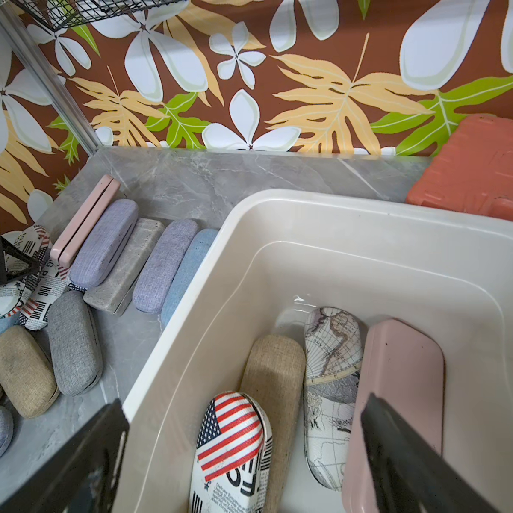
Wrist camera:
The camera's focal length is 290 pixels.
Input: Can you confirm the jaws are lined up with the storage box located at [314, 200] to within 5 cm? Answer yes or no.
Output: no
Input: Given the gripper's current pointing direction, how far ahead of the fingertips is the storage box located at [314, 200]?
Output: Something like 174 mm.
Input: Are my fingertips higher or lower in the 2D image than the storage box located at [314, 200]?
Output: The fingertips are lower in the 2D image.
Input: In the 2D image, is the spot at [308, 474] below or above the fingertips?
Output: In the 2D image, the spot at [308, 474] is below the fingertips.
